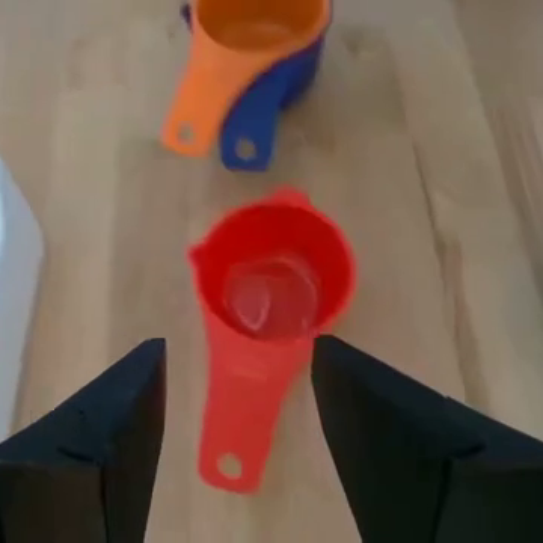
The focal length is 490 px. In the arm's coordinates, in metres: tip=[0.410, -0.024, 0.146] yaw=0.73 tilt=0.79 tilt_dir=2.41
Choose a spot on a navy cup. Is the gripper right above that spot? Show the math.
Navy cup: pixel (263, 110)
Going straight down, the gripper lands at: (257, 431)
Gap right in the picture ~ 0.011 m
Gap up in the picture ~ 0.176 m
Picture right, in the arm's axes = (cos(yaw), sin(yaw)) = (cos(0.73), sin(0.73)) = (0.745, 0.667)
Picture up, in the arm's axes = (-sin(yaw), cos(yaw)) = (-0.667, 0.745)
Move = gap right * picture right + gap up * picture up = 0.011 * (0.745, 0.667) + 0.176 * (-0.667, 0.745) = (-0.109, 0.138) m
Target = tip + move = (0.410, -0.024) + (-0.109, 0.138) = (0.301, 0.114) m
Distance to move = sqrt((-0.109)**2 + 0.138**2) = 0.176 m
Lined up (within 0.02 m)? 0.176 >= 0.02, so no
